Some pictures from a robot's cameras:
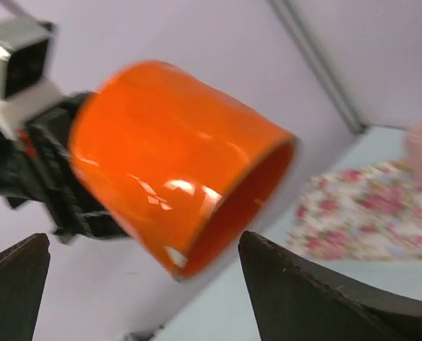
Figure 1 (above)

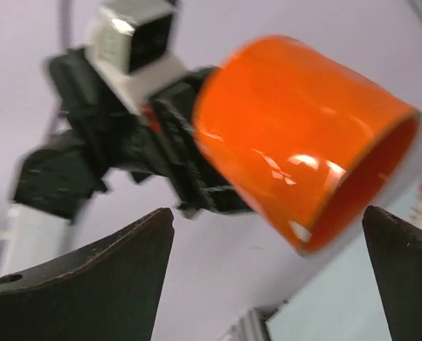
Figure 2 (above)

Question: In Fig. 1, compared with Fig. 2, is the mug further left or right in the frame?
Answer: left

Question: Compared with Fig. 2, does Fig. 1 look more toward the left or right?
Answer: right

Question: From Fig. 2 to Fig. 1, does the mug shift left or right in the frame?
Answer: left

